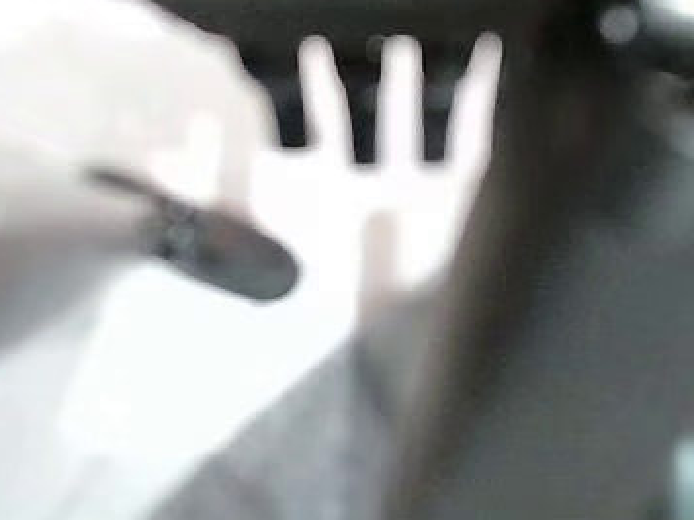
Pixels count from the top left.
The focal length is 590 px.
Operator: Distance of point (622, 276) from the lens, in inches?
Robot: 2.2 in
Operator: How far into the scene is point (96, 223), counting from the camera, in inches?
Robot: 10.6 in
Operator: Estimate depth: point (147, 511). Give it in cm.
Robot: 45.7 cm
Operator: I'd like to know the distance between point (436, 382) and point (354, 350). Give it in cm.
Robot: 40.7 cm
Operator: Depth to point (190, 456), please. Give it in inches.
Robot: 18.2 in
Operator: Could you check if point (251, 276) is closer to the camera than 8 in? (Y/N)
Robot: N
